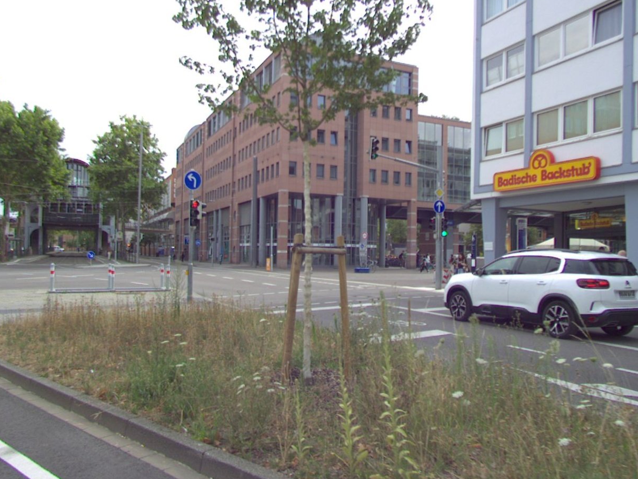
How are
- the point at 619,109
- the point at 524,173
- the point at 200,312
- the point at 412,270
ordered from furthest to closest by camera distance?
the point at 412,270, the point at 524,173, the point at 619,109, the point at 200,312

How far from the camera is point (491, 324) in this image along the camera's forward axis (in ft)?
37.8

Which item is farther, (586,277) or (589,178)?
(589,178)

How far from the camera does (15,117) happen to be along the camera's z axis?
162 feet

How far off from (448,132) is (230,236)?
28.3 meters

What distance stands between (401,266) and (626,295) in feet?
177

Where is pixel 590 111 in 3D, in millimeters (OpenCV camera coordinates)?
(8962, -4096, 17473)

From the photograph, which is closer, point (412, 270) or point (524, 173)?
point (524, 173)

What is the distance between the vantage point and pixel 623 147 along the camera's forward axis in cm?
1632

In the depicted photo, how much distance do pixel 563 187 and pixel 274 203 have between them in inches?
1577

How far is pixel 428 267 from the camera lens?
46.5 m

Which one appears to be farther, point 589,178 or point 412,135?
point 412,135

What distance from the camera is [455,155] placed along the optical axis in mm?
62554

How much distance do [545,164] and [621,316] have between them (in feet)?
35.6

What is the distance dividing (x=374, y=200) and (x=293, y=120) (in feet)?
160

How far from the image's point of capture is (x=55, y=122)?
51.7m

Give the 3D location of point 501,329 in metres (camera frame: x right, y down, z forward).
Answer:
(3.71, 1.78, 10.74)

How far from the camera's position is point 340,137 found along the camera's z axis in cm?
4969

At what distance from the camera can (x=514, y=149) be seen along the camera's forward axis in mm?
20582

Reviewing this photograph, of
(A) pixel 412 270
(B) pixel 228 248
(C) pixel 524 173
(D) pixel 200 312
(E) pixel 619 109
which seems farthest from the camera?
(B) pixel 228 248

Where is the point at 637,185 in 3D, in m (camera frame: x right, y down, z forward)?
(9.74, -1.62, 16.25)

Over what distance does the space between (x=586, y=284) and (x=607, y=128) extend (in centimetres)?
965

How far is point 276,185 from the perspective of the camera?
48397mm
